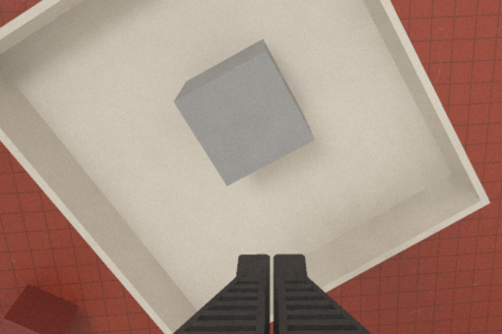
Q1. To point the jaws dead-on at the block at (x=243, y=113), how much should they move horizontally and vertically in the gripper frame?
A1. The planar move that aligns the end effector with the block at (x=243, y=113) is 1.6 cm to the left and 0.1 cm up.

Q2. Please say distance from gripper finger tip until the tray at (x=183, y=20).
A2. The tray is located 22.1 cm from the end effector's fingertips.

Q3. side-to-side offset of the block at (x=30, y=333) from fingertips
A3. The sideways correction needed to align the end effector with the block at (x=30, y=333) is 16.5 cm to the left.

Q4. Between the surface at (x=464, y=312) and the surface at (x=163, y=248), which sits closer to the tool tip?
A4. Among the surface at (x=464, y=312) and the surface at (x=163, y=248), the end effector's fingertips are closer to the surface at (x=163, y=248).

Q5. does the gripper need to shift left to line up with the surface at (x=402, y=283)
A5. nope

Q6. After going 9 cm forward, am I still short of the block at (x=30, y=333)?
A6. yep

Q7. How much further along its pointing direction must the tool tip go to reach the level of the block at (x=243, y=113)?
A7. The fingertips would draw level with the block at (x=243, y=113) after a forward move of 15.2 cm.

